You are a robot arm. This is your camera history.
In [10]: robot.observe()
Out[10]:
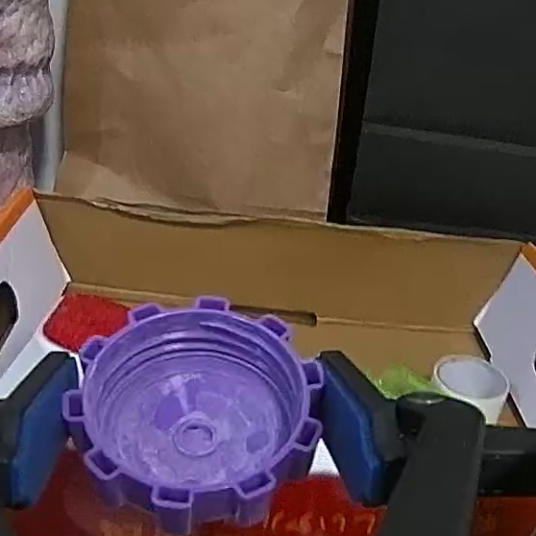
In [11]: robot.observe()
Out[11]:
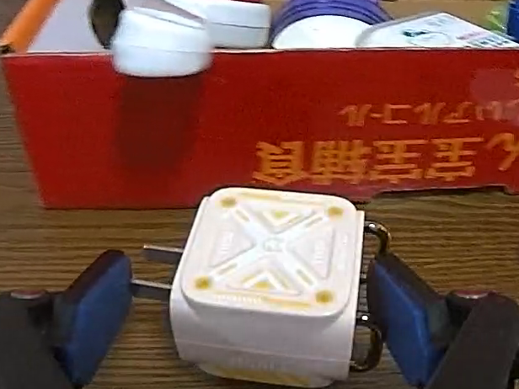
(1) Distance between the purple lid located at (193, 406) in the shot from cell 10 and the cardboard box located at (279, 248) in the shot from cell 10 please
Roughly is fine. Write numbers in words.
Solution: twelve inches
